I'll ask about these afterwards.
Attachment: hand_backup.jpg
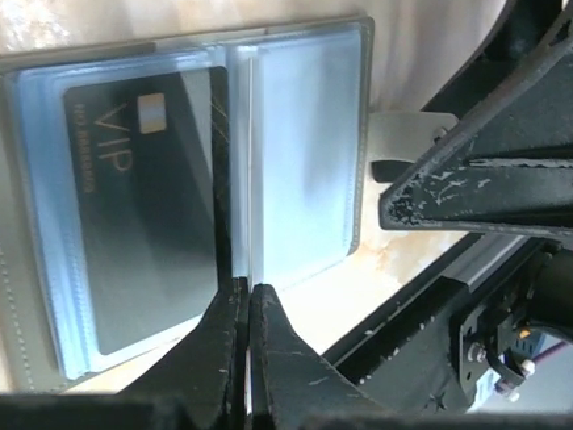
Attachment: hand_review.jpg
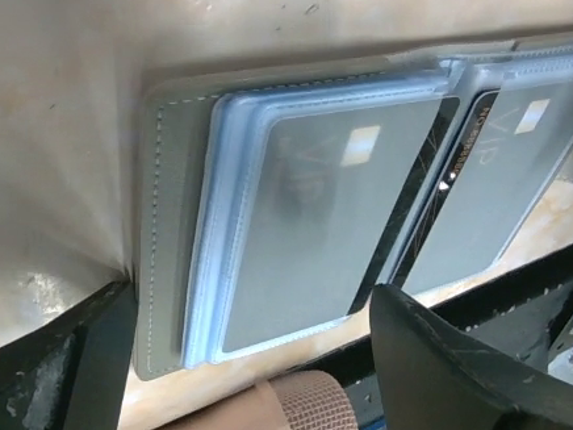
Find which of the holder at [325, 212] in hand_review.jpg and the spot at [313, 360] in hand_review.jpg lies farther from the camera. spot at [313, 360] in hand_review.jpg
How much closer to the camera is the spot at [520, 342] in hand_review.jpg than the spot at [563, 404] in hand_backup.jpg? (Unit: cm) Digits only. 25.6
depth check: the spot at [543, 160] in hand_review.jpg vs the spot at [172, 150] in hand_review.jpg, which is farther spot at [543, 160] in hand_review.jpg
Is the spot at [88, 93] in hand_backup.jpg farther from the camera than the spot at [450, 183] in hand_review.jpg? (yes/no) no
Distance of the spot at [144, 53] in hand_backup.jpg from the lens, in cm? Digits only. 16.6
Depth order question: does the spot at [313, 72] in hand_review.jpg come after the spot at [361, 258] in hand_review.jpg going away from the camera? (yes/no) no
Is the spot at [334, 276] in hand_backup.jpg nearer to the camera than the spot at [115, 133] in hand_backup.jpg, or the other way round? spot at [115, 133] in hand_backup.jpg
